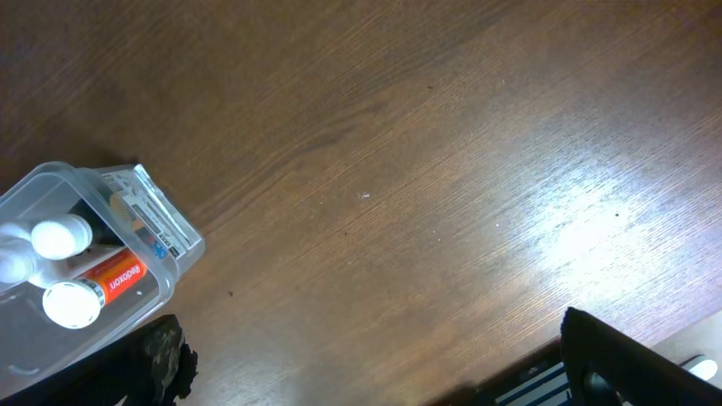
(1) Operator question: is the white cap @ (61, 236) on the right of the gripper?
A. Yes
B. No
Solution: B. No
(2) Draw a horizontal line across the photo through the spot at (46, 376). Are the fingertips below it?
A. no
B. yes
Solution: A. no
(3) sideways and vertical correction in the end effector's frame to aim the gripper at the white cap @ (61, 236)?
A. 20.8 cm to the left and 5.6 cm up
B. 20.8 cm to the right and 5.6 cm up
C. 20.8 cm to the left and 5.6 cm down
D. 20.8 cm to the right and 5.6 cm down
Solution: C. 20.8 cm to the left and 5.6 cm down
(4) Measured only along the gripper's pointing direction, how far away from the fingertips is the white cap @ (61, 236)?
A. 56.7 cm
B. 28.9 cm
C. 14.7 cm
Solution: C. 14.7 cm
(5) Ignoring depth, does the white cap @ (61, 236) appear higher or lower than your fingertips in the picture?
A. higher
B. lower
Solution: A. higher
